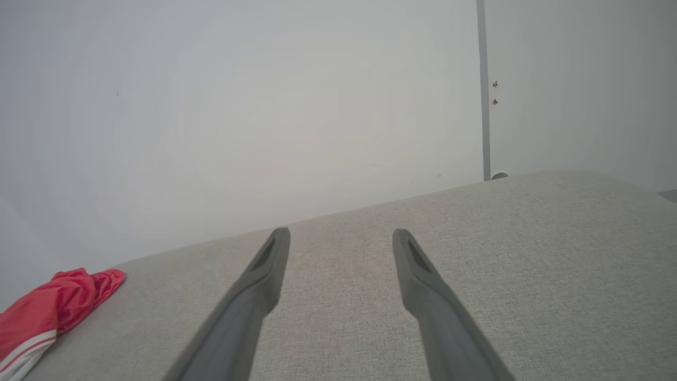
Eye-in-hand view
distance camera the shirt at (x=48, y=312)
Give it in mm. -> 364
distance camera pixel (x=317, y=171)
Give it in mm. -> 635
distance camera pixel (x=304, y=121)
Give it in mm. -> 586
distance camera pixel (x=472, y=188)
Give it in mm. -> 444
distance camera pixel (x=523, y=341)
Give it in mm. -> 207
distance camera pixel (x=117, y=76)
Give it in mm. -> 555
